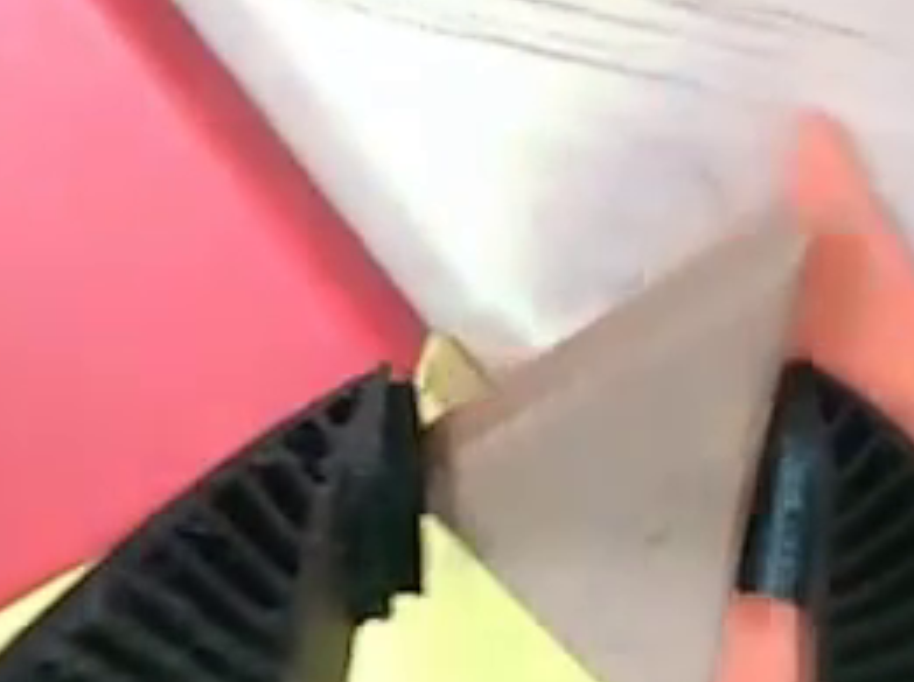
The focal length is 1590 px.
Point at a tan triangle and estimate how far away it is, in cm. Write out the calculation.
Location: (593, 480)
Edges: (437, 423), (749, 490)
Apparent span = sqrt((749 - 437)**2 + (490 - 423)**2) = 319 px
True span ~ 2.6 cm
Depth = focal length * true span / apparent span = 1590 * 2.6 / 319 = 13.0 cm
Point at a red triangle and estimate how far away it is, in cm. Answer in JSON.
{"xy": [85, 278], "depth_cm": 13.9}
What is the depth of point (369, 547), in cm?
11.4
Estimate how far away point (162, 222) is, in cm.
13.6
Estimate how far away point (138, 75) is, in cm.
13.0
